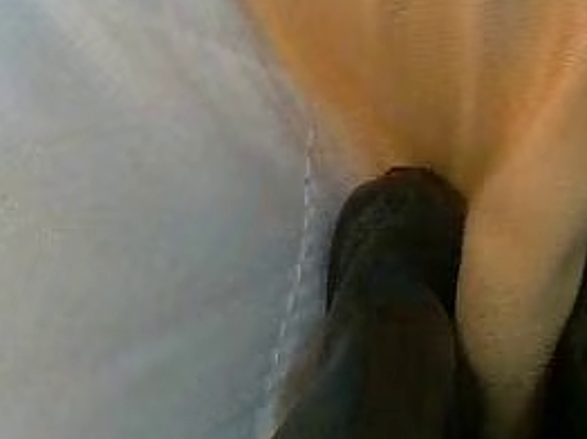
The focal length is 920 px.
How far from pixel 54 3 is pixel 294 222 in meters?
0.031

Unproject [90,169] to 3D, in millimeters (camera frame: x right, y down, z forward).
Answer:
(-18, -5, 86)

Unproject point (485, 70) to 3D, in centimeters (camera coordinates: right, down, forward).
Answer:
(1.7, -1.3, 8.1)

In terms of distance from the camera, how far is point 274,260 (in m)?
0.095

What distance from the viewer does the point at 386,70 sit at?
87 millimetres

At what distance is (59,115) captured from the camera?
86 mm

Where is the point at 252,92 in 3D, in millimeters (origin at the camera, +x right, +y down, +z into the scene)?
(-4, -12, 91)

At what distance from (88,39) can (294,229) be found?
2.7 cm

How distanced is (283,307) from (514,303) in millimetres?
31

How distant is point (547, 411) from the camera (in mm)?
73

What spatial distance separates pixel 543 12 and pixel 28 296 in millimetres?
51

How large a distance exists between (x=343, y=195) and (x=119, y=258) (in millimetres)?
23

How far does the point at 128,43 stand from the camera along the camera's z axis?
0.087 m

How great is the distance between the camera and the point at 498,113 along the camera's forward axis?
0.273 feet

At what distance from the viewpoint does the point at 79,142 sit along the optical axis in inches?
3.39

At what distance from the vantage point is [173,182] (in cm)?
8.9

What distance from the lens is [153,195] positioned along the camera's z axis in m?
0.088
